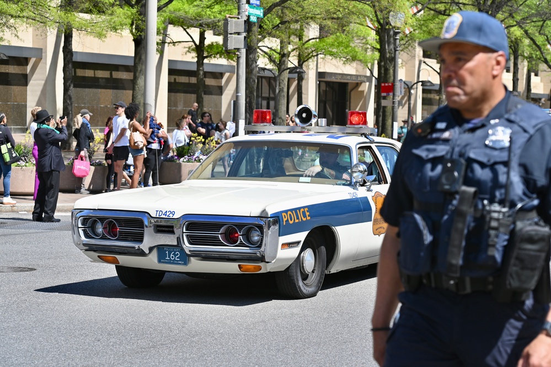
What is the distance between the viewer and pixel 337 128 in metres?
9.87

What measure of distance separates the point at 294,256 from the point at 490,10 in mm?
27707

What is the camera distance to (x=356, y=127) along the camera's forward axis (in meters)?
9.92

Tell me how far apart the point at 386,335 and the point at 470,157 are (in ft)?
2.35

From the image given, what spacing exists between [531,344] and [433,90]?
223ft

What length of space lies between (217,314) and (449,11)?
3187cm

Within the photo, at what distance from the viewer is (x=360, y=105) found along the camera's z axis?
62031 mm

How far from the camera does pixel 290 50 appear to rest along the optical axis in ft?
133

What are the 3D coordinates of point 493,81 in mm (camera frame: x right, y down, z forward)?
(731, -340, 2980)

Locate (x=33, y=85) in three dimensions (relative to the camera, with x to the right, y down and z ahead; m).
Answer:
(-11.04, -4.49, 40.72)

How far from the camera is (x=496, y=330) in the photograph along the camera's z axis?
2867mm

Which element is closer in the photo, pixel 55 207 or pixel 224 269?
pixel 224 269

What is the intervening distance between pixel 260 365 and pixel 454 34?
130 inches

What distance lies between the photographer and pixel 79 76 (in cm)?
4303

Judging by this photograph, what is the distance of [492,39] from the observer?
2.94m

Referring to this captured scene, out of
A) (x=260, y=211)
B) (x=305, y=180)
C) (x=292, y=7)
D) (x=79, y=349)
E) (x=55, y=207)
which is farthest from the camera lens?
(x=292, y=7)

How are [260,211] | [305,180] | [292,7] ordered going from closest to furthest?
[260,211] < [305,180] < [292,7]

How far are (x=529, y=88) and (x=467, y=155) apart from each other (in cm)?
5827

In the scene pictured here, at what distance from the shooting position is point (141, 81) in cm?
2323

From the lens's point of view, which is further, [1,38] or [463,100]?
[1,38]

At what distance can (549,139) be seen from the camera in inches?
115

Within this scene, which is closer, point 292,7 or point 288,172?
point 288,172

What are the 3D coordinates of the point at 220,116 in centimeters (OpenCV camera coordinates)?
(-312, -377, 5034)
